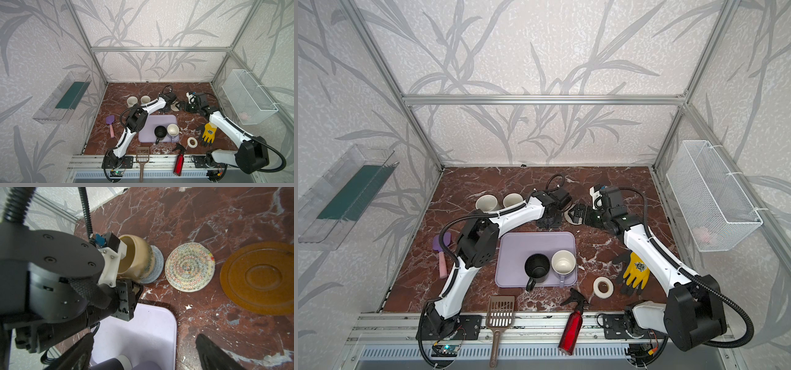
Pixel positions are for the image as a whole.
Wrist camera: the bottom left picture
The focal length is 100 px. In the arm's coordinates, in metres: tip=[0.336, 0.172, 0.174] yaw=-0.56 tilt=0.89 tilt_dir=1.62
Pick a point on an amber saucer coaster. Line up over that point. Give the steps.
Amber saucer coaster: pixel (257, 277)
Going straight down, the gripper lands at: (185, 318)
Gap right in the picture: about 0.121 m
Gap up in the picture: about 0.067 m
Picture right, in the arm's axes = (cos(yaw), sin(yaw)) = (cos(-0.56), sin(-0.56)) = (0.847, -0.531)
Picture up, in the arm's axes = (-sin(yaw), cos(yaw)) = (0.531, 0.847)
Move = gap right * picture right + gap up * picture up = 0.121 * (0.847, -0.531) + 0.067 * (0.531, 0.847) = (0.138, -0.008) m
New position = tip + move = (0.336, 0.172) + (0.138, -0.008) = (0.474, 0.164) m
Length of the move = sqrt(0.138^2 + (-0.008)^2) = 0.138 m
Lined up to begin with (within 0.02 m)? 0.138 >= 0.02, so no
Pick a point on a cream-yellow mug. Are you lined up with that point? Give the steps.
Cream-yellow mug: pixel (139, 256)
Going straight down, the gripper lands at: (185, 318)
Gap right in the picture: about -0.060 m
Gap up in the picture: about 0.118 m
Picture right, in the arm's axes = (cos(yaw), sin(yaw)) = (cos(-0.56), sin(-0.56)) = (0.847, -0.531)
Picture up, in the arm's axes = (-sin(yaw), cos(yaw)) = (0.531, 0.847)
Move = gap right * picture right + gap up * picture up = -0.060 * (0.847, -0.531) + 0.118 * (0.531, 0.847) = (0.012, 0.132) m
New position = tip + move = (0.336, 0.172) + (0.012, 0.132) = (0.348, 0.304) m
Length of the move = sqrt(0.012^2 + 0.132^2) = 0.133 m
Lined up (within 0.02 m)? 0.133 >= 0.02, so no
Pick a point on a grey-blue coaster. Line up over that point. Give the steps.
Grey-blue coaster: pixel (157, 264)
Going straight down, the gripper lands at: (185, 318)
Gap right in the picture: about -0.058 m
Gap up in the picture: about 0.126 m
Picture right, in the arm's axes = (cos(yaw), sin(yaw)) = (cos(-0.56), sin(-0.56)) = (0.847, -0.531)
Picture up, in the arm's axes = (-sin(yaw), cos(yaw)) = (0.531, 0.847)
Move = gap right * picture right + gap up * picture up = -0.058 * (0.847, -0.531) + 0.126 * (0.531, 0.847) = (0.018, 0.138) m
New position = tip + move = (0.336, 0.172) + (0.018, 0.138) = (0.354, 0.310) m
Length of the move = sqrt(0.018^2 + 0.138^2) = 0.139 m
Lined up to begin with (within 0.02 m)? 0.139 >= 0.02, so no
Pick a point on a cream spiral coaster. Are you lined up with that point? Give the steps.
Cream spiral coaster: pixel (189, 267)
Going straight down, the gripper lands at: (185, 318)
Gap right in the picture: about 0.021 m
Gap up in the picture: about 0.103 m
Picture right, in the arm's axes = (cos(yaw), sin(yaw)) = (cos(-0.56), sin(-0.56)) = (0.847, -0.531)
Picture up, in the arm's axes = (-sin(yaw), cos(yaw)) = (0.531, 0.847)
Move = gap right * picture right + gap up * picture up = 0.021 * (0.847, -0.531) + 0.103 * (0.531, 0.847) = (0.072, 0.076) m
New position = tip + move = (0.336, 0.172) + (0.072, 0.076) = (0.408, 0.248) m
Length of the move = sqrt(0.072^2 + 0.076^2) = 0.105 m
Lined up (within 0.02 m)? 0.105 >= 0.02, so no
